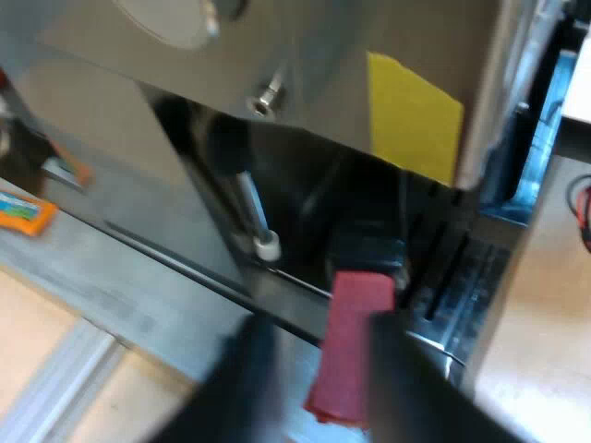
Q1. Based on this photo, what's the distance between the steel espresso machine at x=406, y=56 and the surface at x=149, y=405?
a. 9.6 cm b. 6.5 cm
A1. a. 9.6 cm

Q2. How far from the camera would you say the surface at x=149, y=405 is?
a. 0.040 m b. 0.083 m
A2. b. 0.083 m

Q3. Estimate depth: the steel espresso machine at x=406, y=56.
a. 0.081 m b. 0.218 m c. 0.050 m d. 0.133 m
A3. d. 0.133 m

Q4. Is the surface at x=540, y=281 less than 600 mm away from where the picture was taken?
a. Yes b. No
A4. a. Yes

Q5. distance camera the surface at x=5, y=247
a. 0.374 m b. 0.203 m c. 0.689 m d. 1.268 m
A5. a. 0.374 m

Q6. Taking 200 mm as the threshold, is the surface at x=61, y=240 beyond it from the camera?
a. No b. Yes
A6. b. Yes

